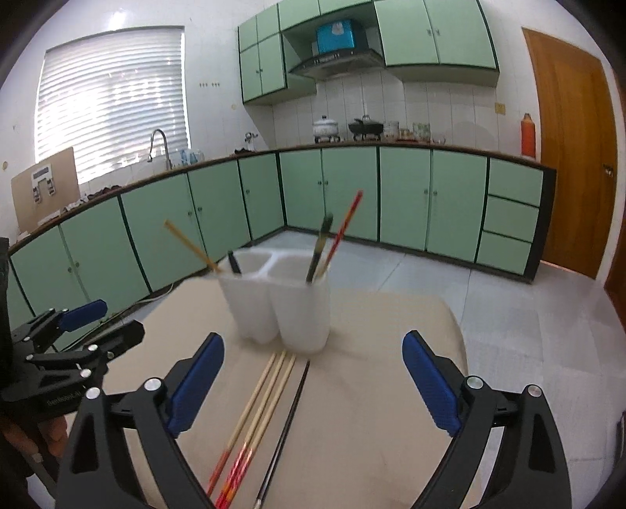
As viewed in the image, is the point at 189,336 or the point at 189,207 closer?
the point at 189,336

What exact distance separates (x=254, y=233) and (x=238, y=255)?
1714mm

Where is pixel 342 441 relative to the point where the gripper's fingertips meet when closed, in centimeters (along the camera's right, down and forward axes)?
(3.0, 14.7, 7.4)

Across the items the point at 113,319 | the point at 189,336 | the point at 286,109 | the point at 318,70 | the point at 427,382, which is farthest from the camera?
the point at 286,109

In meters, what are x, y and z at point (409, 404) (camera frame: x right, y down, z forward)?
(0.112, 0.160, 0.231)

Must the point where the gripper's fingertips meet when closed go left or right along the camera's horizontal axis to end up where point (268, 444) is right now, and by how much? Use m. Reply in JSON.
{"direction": "left", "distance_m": 0.049}

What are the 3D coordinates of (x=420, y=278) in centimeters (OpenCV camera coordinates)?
(65.5, 7.1, 137.2)

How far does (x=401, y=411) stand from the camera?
0.225 m

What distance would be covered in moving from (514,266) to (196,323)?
1712 millimetres

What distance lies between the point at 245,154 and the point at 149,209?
0.873 meters

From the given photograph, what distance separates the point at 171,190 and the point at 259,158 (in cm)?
83.4

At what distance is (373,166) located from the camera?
152.0cm

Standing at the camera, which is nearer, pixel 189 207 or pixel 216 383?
pixel 216 383

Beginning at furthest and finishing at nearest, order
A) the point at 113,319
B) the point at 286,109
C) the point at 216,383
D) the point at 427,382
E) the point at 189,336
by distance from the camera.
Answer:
the point at 286,109 > the point at 113,319 > the point at 189,336 > the point at 216,383 > the point at 427,382

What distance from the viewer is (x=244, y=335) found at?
0.353 m

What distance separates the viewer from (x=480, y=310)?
1034 mm

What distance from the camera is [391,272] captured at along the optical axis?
147.4 cm

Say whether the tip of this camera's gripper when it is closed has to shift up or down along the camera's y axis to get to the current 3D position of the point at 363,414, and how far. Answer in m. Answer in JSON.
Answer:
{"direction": "down", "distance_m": 0.131}

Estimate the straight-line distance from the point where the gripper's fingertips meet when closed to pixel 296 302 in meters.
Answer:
0.150

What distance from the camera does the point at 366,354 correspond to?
31.2 centimetres

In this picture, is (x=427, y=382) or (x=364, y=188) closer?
(x=427, y=382)

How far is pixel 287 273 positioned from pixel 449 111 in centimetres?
200.5

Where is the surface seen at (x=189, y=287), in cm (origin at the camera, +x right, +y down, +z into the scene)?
(-28.8, 4.9, 51.0)

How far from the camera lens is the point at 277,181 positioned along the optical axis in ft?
6.821

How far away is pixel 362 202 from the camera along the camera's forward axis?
1.713 meters

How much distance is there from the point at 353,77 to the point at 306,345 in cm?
238.2

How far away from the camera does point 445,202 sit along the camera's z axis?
131.9 cm
